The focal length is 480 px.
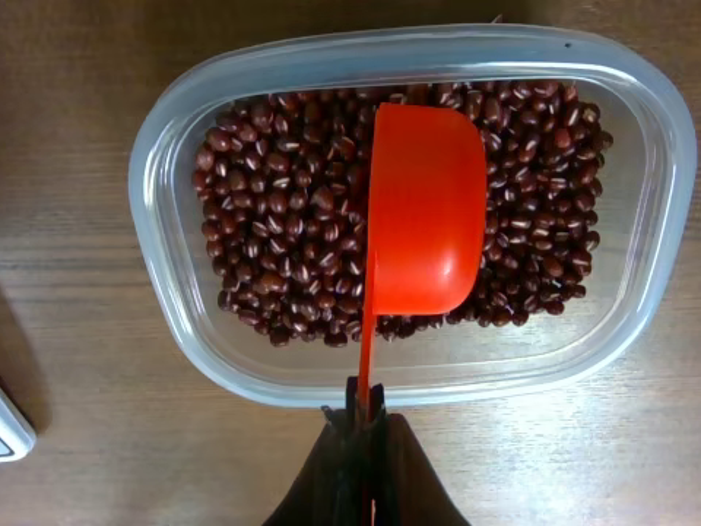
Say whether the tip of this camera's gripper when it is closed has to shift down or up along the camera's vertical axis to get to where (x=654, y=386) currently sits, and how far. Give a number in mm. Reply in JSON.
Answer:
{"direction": "down", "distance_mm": 36}

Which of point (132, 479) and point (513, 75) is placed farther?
point (132, 479)

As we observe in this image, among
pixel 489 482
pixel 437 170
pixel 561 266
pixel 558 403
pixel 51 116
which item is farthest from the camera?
pixel 489 482

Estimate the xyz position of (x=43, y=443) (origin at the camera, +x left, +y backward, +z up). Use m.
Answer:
(0.184, -0.292, -0.108)

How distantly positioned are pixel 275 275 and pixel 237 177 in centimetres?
3.5

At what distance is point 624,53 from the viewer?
0.115 metres

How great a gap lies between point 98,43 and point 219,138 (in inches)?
3.24

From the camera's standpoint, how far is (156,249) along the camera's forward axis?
0.143 metres

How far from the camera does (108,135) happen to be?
0.663 feet

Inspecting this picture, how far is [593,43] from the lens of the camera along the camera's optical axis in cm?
11.4

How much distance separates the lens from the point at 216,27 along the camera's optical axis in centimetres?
18.1

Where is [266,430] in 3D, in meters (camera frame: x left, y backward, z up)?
(0.049, -0.283, -0.099)

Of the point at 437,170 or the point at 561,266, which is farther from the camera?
the point at 561,266

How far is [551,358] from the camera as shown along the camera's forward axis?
0.551 ft

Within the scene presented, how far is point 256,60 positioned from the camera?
120 mm

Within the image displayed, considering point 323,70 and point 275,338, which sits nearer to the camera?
point 323,70

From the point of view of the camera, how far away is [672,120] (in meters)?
0.120

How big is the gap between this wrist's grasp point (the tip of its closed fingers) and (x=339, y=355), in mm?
94

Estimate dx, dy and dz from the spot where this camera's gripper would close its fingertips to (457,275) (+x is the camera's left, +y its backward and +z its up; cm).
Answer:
(-2.3, -2.9, 3.1)

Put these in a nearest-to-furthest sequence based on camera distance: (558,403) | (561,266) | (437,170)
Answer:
(437,170), (561,266), (558,403)

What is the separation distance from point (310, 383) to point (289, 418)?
0.388ft

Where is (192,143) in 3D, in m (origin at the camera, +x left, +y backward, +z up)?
(0.047, -0.143, 0.035)

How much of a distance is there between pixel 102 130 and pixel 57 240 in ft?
0.199

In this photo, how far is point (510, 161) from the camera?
15.6 centimetres

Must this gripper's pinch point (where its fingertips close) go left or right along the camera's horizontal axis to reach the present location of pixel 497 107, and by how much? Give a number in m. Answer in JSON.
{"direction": "right", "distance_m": 0.042}

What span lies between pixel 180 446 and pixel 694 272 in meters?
0.301

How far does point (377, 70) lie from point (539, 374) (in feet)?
0.381
